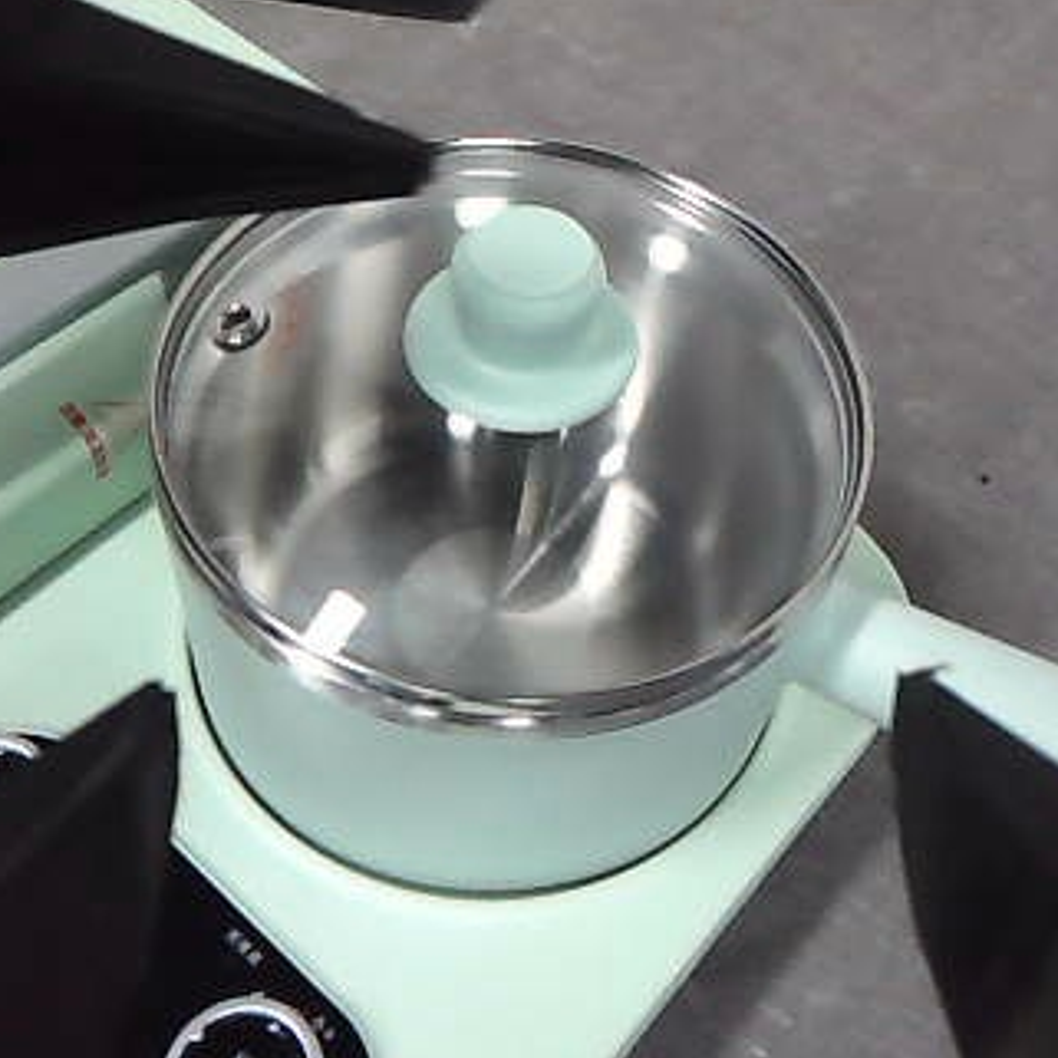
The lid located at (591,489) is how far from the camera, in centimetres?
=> I'd say 37 cm.
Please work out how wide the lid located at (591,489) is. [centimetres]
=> Probably around 15 cm.
